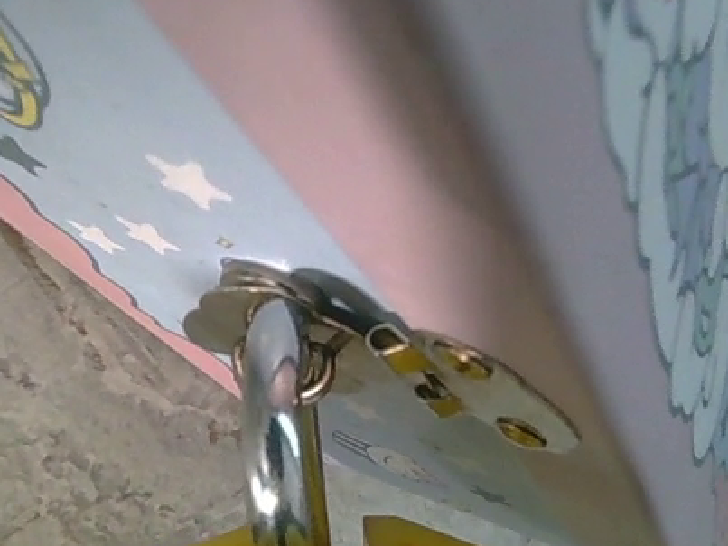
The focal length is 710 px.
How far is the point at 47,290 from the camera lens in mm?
97

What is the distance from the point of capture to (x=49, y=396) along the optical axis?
10.0 cm

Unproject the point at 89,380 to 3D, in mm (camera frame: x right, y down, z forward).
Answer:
(-42, 16, 105)

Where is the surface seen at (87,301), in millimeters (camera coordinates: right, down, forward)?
(-41, 4, 102)

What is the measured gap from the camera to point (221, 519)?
0.13m

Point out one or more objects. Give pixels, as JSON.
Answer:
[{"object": "silver shackle", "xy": [277, 470]}, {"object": "pastel tin", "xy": [539, 125]}]

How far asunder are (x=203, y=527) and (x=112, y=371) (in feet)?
0.13

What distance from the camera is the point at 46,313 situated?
3.84 inches

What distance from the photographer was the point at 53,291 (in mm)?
98

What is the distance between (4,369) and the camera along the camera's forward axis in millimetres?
94

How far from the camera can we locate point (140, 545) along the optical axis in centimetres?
11.8

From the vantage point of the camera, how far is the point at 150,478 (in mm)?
118
